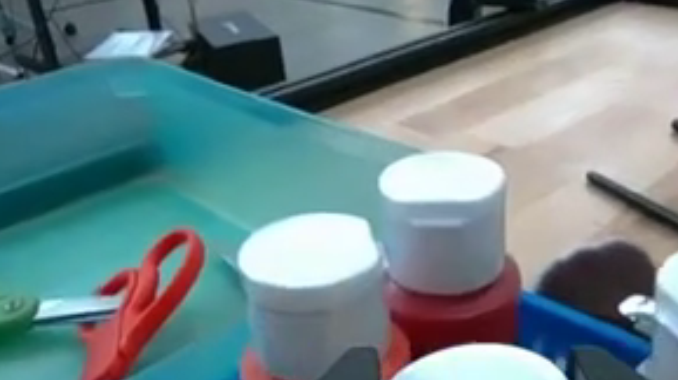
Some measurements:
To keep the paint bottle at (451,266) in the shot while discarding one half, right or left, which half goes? Left
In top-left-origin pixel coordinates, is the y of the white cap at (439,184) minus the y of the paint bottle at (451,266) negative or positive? Negative
